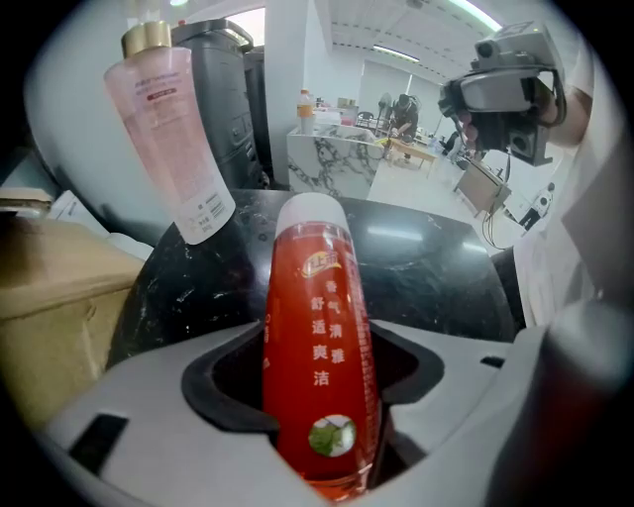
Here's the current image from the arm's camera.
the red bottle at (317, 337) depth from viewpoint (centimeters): 7
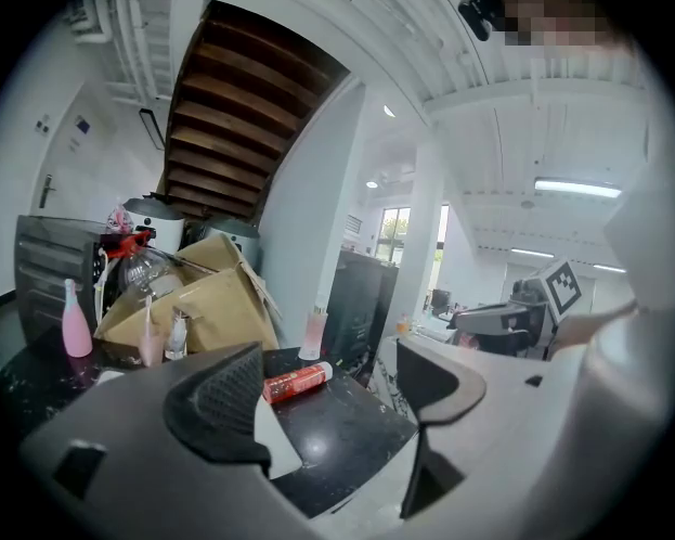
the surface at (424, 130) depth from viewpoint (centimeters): 118
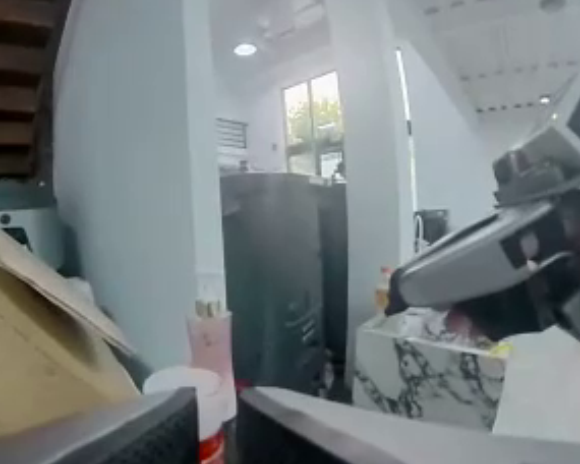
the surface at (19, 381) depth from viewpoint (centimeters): 27
